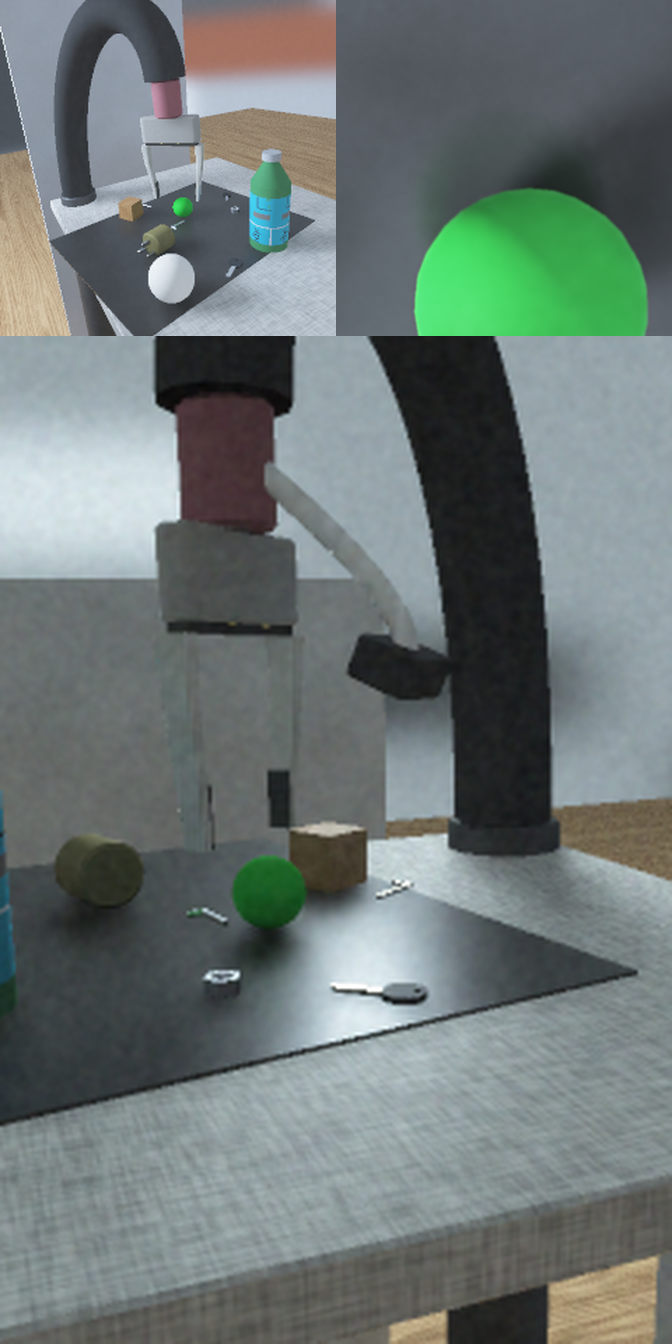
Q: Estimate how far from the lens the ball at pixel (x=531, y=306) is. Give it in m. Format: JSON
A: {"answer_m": 0.113}
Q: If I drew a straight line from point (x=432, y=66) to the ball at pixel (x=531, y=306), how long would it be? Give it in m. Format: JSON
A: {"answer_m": 0.052}
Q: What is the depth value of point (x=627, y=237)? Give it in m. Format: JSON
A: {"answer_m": 0.155}
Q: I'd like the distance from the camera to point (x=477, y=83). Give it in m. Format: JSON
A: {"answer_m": 0.140}
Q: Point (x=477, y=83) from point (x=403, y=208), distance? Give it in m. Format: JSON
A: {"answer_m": 0.031}
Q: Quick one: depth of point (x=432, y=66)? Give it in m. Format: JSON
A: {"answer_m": 0.138}
